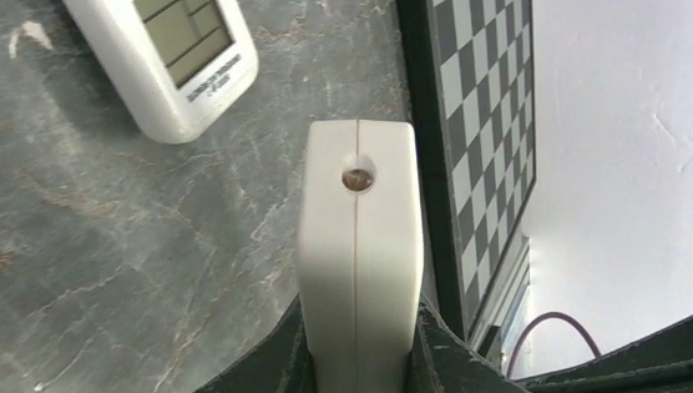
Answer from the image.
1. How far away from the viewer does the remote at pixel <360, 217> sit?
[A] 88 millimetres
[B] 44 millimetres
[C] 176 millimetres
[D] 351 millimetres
A
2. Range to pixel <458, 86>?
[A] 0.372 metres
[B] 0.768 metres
A
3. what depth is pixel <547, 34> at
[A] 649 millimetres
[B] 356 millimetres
A
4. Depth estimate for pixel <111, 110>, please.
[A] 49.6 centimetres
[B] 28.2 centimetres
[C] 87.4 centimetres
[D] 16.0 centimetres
D
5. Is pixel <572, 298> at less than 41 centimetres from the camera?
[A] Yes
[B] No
B
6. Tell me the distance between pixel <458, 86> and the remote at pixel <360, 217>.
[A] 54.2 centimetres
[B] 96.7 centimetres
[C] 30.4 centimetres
C
